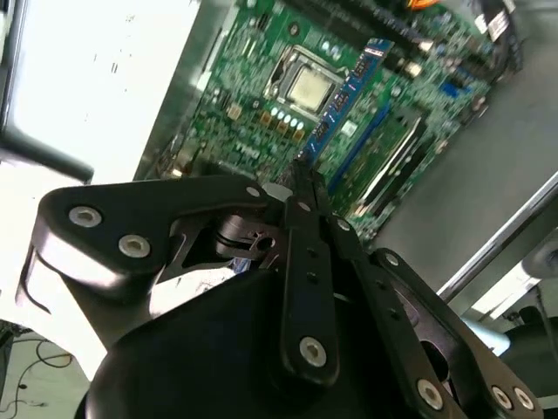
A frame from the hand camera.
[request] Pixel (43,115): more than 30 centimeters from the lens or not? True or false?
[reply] false
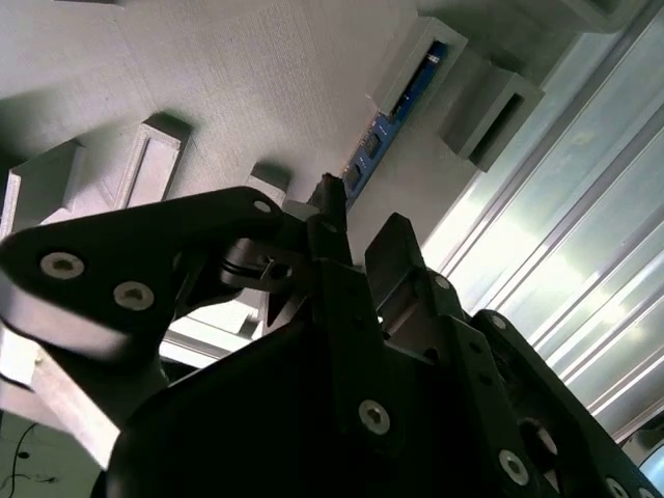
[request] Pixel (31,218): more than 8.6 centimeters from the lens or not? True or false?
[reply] true
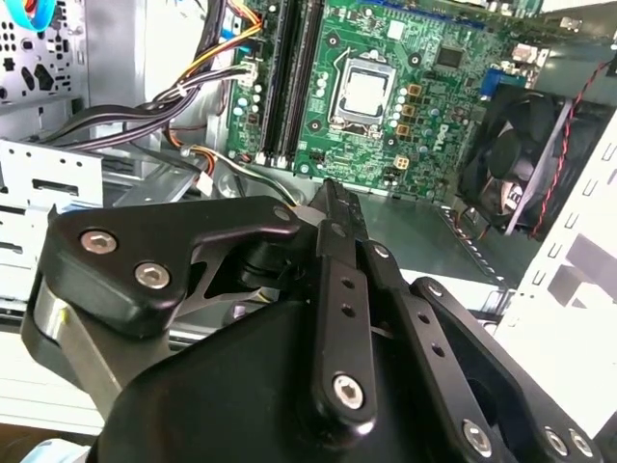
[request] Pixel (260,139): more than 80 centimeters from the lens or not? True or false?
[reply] false
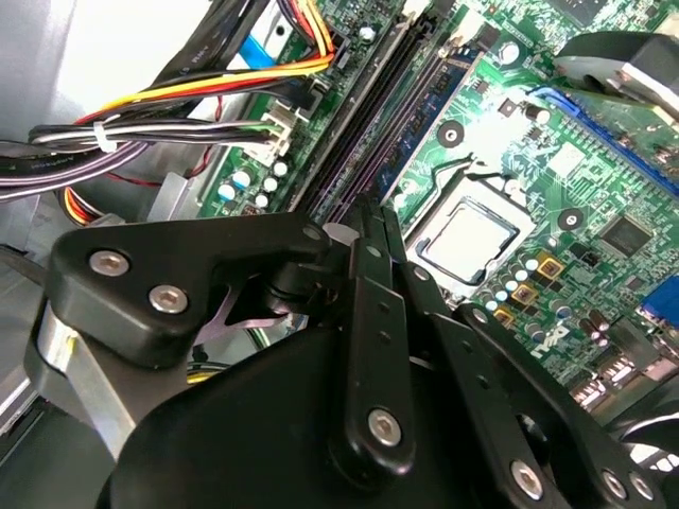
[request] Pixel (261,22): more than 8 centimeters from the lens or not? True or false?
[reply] true
